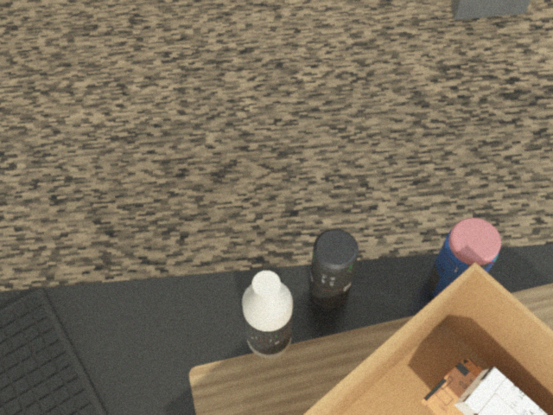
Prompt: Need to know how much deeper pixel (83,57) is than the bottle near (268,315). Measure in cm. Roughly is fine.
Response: 162 cm.

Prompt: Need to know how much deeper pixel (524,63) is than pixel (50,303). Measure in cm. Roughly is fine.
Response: 144 cm.

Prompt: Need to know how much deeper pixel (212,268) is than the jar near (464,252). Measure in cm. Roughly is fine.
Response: 118 cm.

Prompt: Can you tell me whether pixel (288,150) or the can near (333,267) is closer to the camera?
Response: The can near (333,267).

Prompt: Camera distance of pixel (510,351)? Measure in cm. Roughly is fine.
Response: 78 cm.

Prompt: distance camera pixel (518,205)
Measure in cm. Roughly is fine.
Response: 205 cm.

